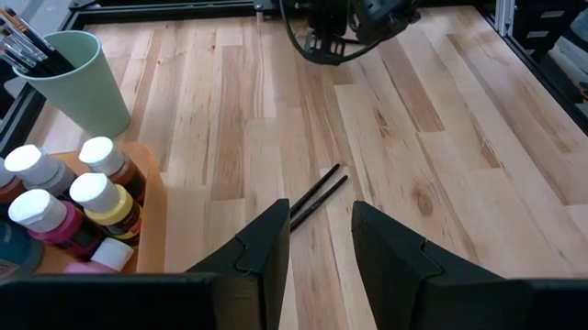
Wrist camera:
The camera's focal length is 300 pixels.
how far sideways is the pink bottle at (111, 257) from the tool tip
A rough figure will do. Use a full sentence. -> For the fingers to line up with the pink bottle at (111, 257), the hand should shift 7 inches left.
How much further along its pointing direction must the tool tip go to reach the level of the pink bottle at (111, 257)? A rough figure will do. Use a full sentence. -> The forward offset of the pink bottle at (111, 257) from the gripper's fingertips along the gripper's pointing direction is 5 inches.
